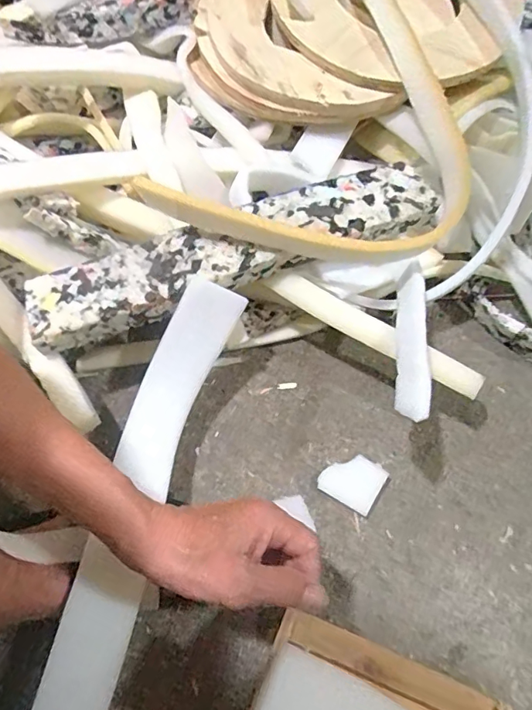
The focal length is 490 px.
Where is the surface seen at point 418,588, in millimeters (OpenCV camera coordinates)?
(139, 212, 443)

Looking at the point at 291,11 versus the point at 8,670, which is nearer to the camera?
the point at 8,670

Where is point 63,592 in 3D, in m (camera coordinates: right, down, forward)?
(-0.163, 0.191, 0.392)

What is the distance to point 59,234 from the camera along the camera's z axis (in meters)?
0.529

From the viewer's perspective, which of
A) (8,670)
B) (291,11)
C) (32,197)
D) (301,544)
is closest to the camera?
(301,544)

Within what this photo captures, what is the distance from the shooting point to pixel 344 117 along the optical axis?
1.859 feet

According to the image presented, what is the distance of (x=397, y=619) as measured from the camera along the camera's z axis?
431mm

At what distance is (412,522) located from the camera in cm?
47.2

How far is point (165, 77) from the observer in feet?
1.950

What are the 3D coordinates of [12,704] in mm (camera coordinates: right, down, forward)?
(-219, 301, 420)

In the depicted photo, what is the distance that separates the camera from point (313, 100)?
1.785ft

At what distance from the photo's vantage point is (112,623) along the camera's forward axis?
376mm

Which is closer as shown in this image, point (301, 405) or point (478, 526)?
point (478, 526)

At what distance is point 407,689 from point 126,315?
38.1 cm

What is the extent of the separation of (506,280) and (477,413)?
16.5cm

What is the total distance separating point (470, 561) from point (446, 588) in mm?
34

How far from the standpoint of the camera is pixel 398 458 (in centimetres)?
50.4

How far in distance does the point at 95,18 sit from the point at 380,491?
0.636 metres

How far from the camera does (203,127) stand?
23.61 inches

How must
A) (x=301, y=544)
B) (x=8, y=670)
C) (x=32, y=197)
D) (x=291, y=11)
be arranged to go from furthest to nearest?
(x=291, y=11), (x=32, y=197), (x=8, y=670), (x=301, y=544)

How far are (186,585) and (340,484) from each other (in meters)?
0.226

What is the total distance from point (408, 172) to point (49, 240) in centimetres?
39.7

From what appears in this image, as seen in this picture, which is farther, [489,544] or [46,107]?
[46,107]
